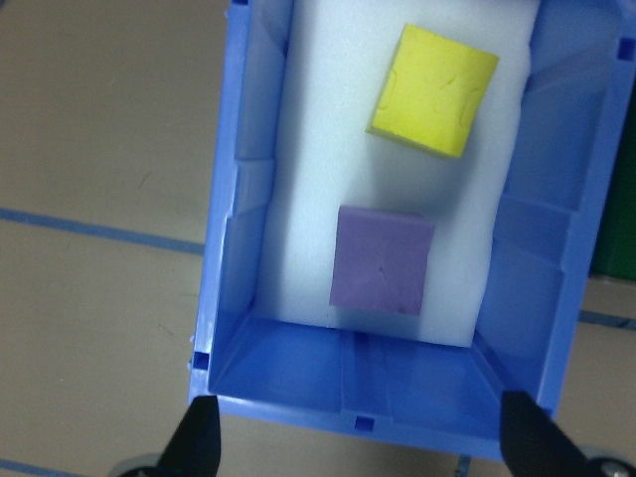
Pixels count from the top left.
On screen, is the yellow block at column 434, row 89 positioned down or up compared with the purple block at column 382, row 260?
Up.
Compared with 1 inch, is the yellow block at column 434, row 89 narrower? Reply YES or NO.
NO.
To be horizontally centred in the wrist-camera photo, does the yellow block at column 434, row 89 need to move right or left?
Left.
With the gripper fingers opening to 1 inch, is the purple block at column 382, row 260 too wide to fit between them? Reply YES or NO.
YES.
